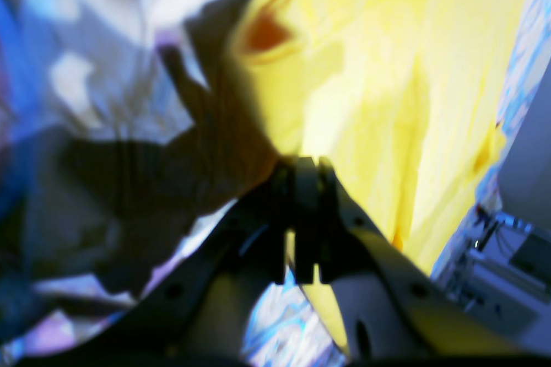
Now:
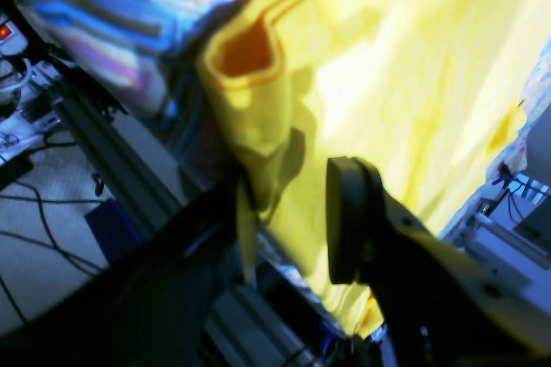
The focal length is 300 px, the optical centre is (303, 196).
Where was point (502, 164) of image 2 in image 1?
[479, 205]
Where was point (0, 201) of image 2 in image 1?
out of view
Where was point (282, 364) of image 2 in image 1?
out of view
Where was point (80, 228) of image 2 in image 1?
hidden
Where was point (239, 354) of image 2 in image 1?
out of view
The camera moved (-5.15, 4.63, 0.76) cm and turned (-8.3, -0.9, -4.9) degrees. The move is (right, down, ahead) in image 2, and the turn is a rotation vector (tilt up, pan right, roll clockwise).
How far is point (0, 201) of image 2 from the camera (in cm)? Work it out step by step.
Same point in image 1: out of view, so can't triangulate
Depth by eye ~ 71.2 cm
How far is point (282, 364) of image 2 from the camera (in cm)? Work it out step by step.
Same point in image 1: out of view, so can't triangulate
Depth by eye ~ 28.4 cm
